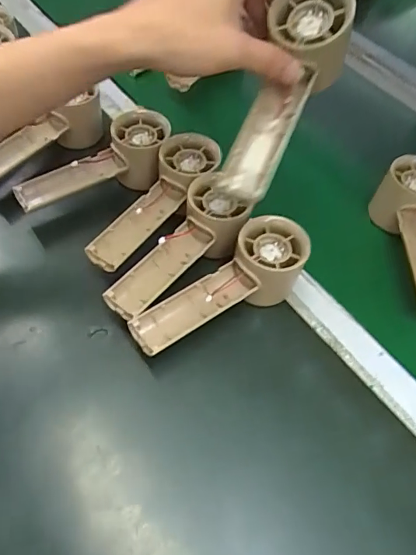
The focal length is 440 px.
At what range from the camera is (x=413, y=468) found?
12.68 inches

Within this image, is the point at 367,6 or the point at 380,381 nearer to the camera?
the point at 380,381

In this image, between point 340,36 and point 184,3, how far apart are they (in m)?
0.110

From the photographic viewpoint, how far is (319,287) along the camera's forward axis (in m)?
0.414

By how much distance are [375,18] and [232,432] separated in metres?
0.911

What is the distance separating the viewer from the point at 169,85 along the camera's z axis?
54.8 centimetres

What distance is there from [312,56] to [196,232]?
153mm

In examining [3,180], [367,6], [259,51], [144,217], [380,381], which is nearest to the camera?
[259,51]

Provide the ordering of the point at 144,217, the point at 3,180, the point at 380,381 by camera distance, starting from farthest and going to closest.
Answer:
the point at 3,180
the point at 144,217
the point at 380,381

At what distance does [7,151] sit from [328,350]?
36.4 centimetres

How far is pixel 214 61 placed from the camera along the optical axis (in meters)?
0.309

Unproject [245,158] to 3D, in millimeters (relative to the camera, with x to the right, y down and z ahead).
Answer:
(26, -88, 342)

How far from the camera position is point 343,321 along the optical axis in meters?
0.397

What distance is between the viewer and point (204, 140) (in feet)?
1.384

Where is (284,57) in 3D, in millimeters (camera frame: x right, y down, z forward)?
(51, -149, 321)

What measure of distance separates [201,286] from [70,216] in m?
0.169

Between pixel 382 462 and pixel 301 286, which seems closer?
pixel 382 462

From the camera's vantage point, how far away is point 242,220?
378mm

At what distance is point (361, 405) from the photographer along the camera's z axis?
0.346 metres

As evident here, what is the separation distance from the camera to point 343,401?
13.54 inches

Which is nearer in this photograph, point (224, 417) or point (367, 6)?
point (224, 417)

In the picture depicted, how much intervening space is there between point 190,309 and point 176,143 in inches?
6.60

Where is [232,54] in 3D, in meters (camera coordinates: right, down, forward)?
(0.015, -0.144, 0.301)
